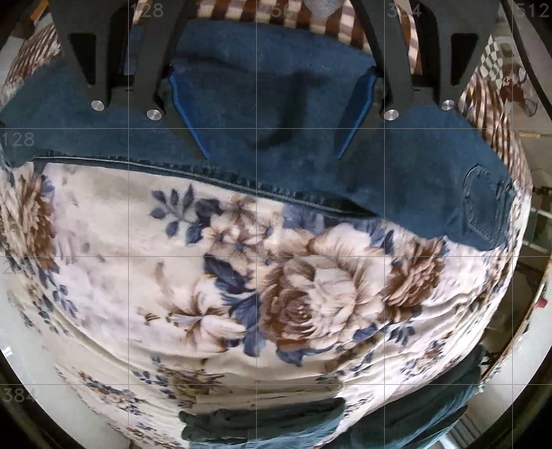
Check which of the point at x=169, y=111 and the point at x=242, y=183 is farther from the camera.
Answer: the point at x=242, y=183
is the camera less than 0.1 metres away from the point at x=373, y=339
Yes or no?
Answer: no
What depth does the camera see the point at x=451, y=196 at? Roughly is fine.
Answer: roughly 0.18 metres
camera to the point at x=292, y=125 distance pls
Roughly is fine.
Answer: roughly 0.15 metres
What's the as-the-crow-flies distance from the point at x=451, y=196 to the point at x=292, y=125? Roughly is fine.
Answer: roughly 0.19 metres
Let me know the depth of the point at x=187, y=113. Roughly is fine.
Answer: roughly 0.08 metres
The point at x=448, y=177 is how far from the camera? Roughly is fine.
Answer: roughly 0.17 metres
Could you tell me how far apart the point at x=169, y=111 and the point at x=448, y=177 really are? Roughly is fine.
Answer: roughly 0.25 metres
